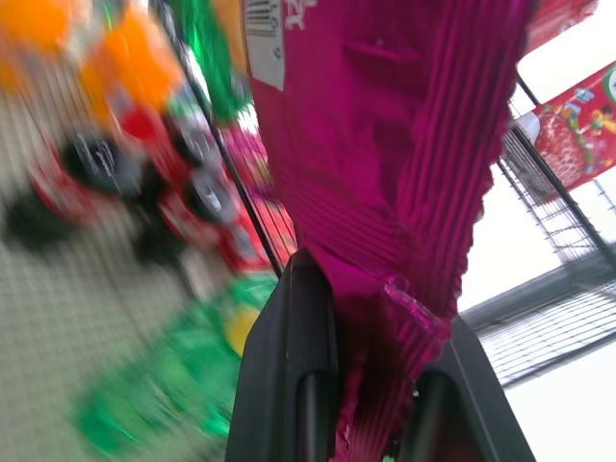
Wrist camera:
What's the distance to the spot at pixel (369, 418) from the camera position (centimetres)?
6.9 centimetres or so.
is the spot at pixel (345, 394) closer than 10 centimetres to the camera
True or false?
true
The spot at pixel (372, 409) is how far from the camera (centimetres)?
I'd estimate 6.8 centimetres.
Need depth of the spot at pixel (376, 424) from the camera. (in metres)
0.067 metres from the camera.
